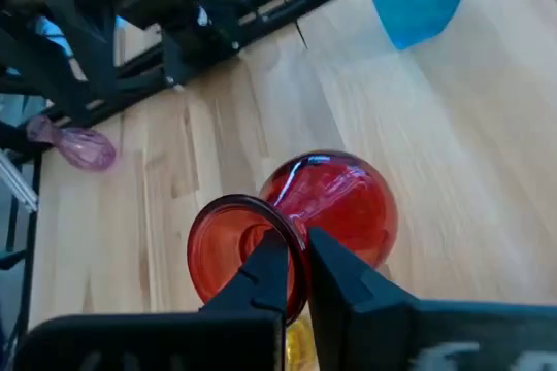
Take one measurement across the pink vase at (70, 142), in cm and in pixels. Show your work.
Physical size ≈ 4.4 cm
Endpoints: (63, 157), (78, 128)
Apparent size = √((78 - 63)² + (157 - 128)²) = 33 px
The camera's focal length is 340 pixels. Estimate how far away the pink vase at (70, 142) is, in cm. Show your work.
Depth = focal length × physical size / apparent size = 340 × 4.4 / 33 = 45.3 cm
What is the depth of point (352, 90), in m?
0.322
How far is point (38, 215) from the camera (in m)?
0.550
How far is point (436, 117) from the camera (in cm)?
28.0
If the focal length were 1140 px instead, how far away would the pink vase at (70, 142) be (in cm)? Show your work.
Depth = focal length × physical size / apparent size = 1140 × 4.4 / 33 = 152.0 cm
